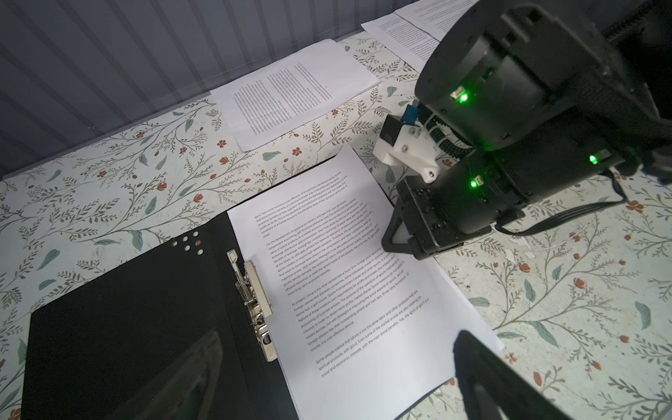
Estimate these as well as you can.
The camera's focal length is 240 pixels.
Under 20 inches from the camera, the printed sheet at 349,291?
Yes.
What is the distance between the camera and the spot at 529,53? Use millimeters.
~116 millimeters.
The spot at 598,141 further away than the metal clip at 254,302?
No.
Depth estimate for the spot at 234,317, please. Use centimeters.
~28.5 centimeters.
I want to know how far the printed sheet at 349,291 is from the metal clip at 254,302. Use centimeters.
~11.5 centimeters.
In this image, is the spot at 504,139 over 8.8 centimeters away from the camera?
Yes.
